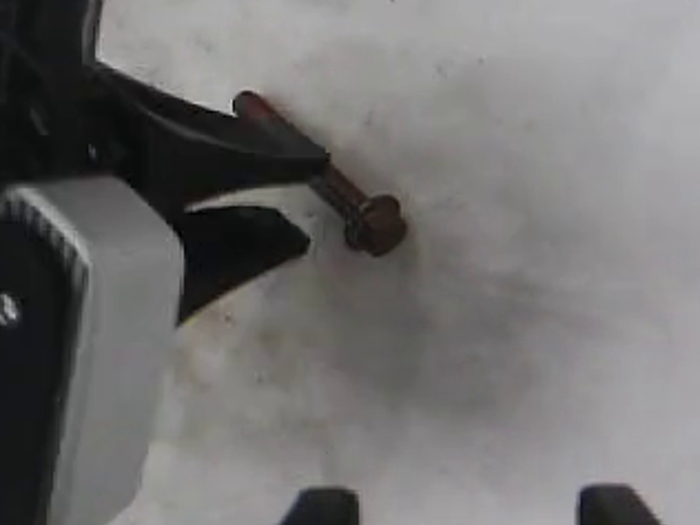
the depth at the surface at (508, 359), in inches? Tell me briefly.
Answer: The surface at (508, 359) is at a depth of 12.2 in.
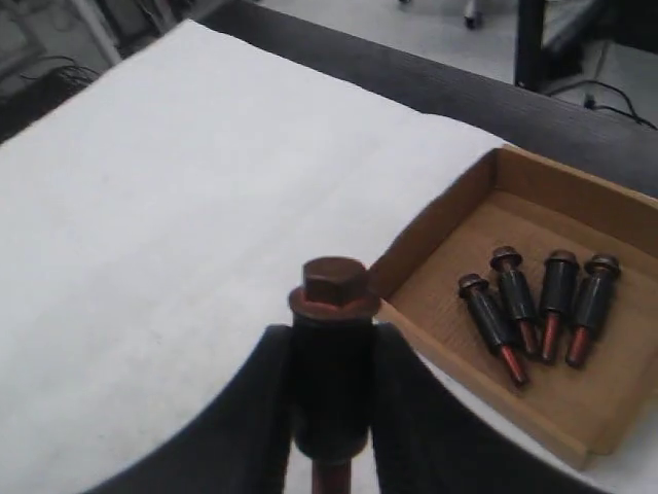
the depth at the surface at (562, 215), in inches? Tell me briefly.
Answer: The surface at (562, 215) is at a depth of 14.2 in.
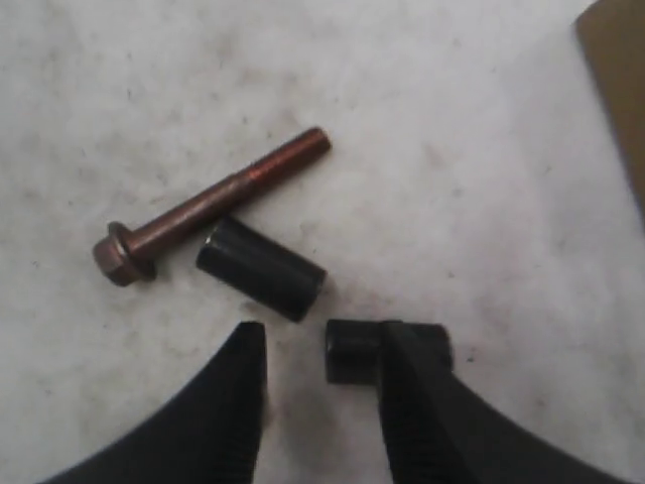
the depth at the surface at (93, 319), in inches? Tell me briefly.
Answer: The surface at (93, 319) is at a depth of 5.8 in.
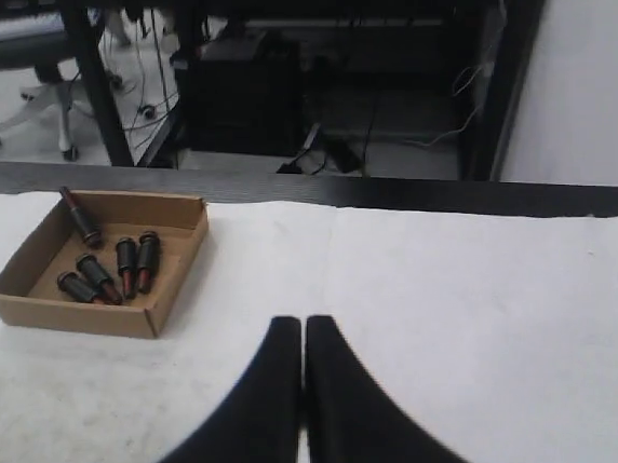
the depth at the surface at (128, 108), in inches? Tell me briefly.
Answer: The surface at (128, 108) is at a depth of 83.3 in.
